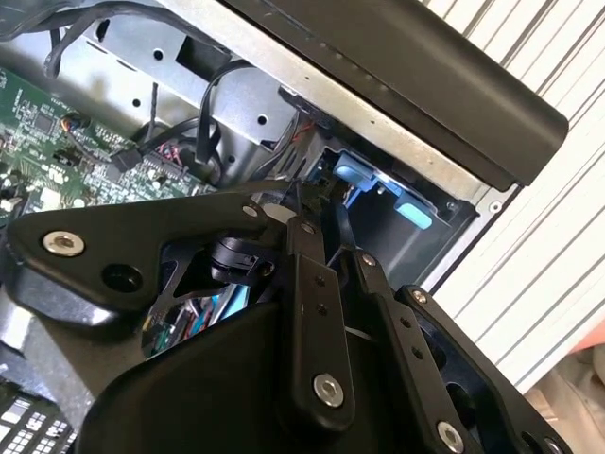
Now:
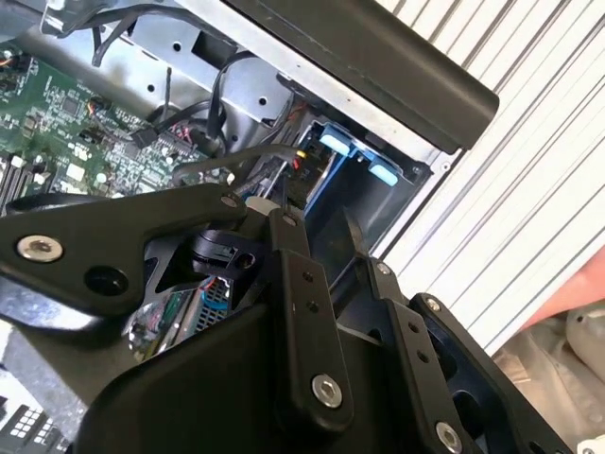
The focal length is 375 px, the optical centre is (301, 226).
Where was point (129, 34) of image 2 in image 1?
[99, 39]
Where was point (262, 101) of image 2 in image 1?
[261, 120]
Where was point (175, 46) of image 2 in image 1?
[156, 54]
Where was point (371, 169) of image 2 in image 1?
[399, 208]
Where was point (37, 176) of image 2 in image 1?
[4, 202]
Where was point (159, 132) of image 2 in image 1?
[144, 154]
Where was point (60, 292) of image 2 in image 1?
on the gripper
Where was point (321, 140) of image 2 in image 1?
[335, 171]
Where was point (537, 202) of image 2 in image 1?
[574, 230]
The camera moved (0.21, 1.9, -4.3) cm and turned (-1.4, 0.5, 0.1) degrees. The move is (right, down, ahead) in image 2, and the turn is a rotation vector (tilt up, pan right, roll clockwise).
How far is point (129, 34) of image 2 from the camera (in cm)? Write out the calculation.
In image 1: (99, 39)
Lens distortion: small
Without the rotation = (99, 39) rotated by (1.4, -0.5, -0.1) degrees = (92, 27)
Disparity in x = 92 − 129 = -37 px
Pixels from centre = 92 − 301 = -209 px
Depth = (focal length × move right − pixels from centre × move ahead) / disparity = (375 × 0.21 − (-209) × (-4.3)) / (-37) = (78.75 − 898.7) / (-37) = -819.95 / (-37) = 22.2 cm
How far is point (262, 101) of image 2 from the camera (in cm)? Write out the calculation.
In image 1: (261, 120)
Lens distortion: small
Without the rotation = (261, 120) rotated by (1.4, -0.5, -0.1) degrees = (257, 110)
Disparity in y = 110 − 101 = 9 px, too small to triangulate
Estimated depth ≈ 24.7 cm
